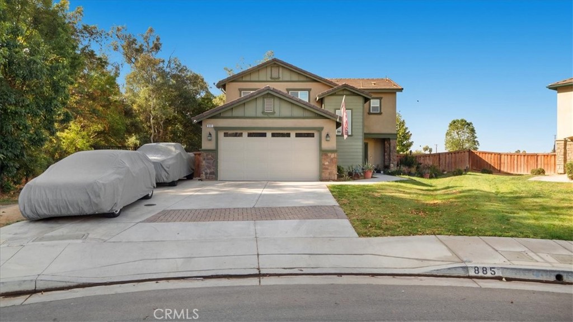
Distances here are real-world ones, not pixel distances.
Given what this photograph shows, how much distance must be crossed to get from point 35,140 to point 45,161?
2.22 meters

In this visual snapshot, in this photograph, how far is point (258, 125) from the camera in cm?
1623

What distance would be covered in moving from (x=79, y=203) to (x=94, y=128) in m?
19.3

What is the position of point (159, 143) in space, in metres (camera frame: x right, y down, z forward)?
(-6.22, -0.85, 16.19)

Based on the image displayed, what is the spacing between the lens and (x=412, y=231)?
718 centimetres

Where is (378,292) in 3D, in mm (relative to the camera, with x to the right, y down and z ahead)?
(1247, 1782, 4492)

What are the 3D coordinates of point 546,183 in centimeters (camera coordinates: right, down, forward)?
(1188, 105, 1512)

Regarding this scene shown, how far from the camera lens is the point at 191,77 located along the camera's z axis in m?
32.4

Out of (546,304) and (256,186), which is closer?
(546,304)

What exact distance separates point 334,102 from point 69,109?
16.0 meters

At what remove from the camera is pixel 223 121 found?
16312mm

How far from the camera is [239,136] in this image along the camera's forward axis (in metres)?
16.3

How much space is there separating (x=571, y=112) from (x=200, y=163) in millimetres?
21843

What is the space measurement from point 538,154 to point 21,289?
94.6 ft

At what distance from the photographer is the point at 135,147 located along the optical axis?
946 inches

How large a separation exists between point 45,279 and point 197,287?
7.71 ft

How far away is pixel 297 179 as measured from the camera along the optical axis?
53.4 ft

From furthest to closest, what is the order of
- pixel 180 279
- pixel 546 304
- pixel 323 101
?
1. pixel 323 101
2. pixel 180 279
3. pixel 546 304

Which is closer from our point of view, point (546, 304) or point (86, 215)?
point (546, 304)

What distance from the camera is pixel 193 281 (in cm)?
497

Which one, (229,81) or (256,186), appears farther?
(229,81)

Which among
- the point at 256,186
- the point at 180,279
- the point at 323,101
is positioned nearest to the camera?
the point at 180,279

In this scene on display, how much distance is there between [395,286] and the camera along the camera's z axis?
472cm
